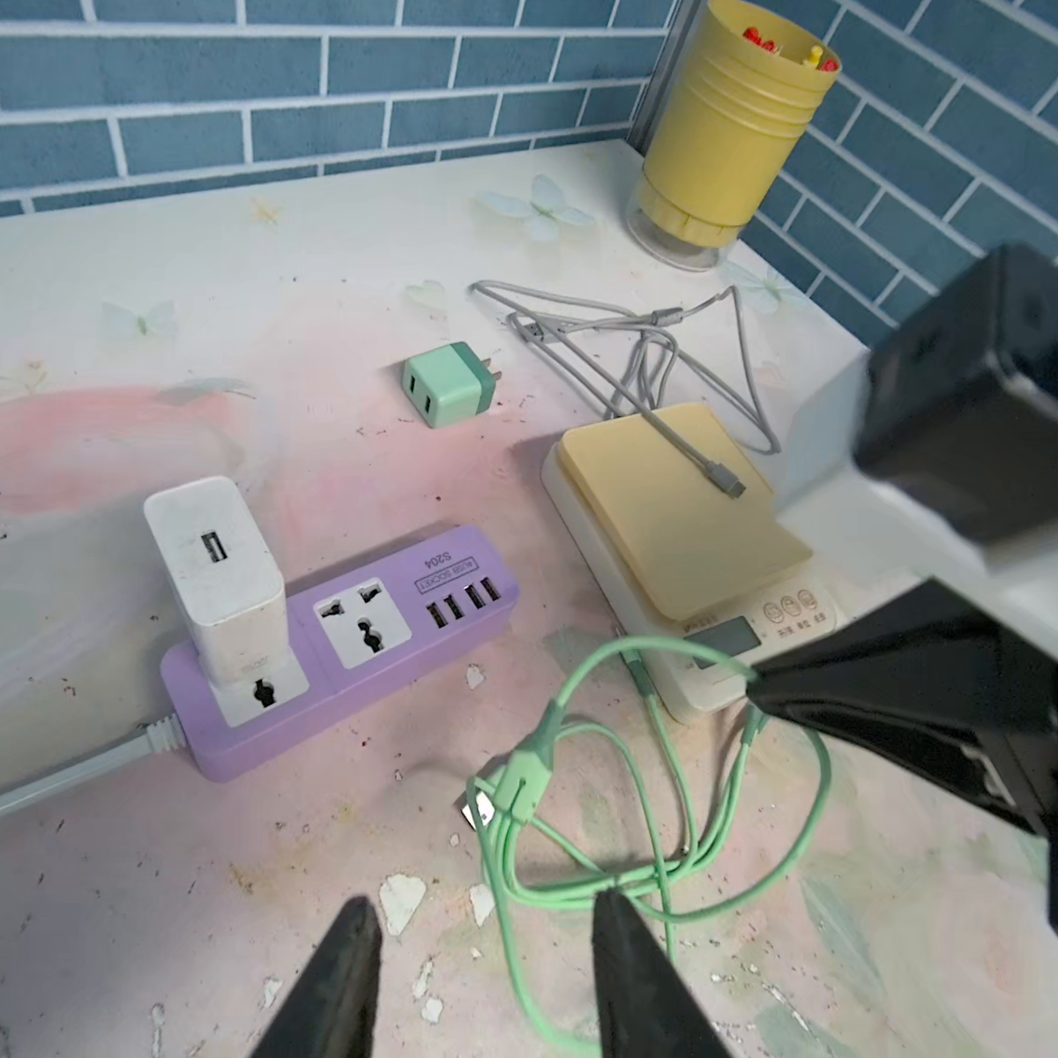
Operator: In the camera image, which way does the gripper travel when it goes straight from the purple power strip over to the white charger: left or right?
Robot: left
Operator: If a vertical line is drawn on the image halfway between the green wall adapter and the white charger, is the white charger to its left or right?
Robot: left
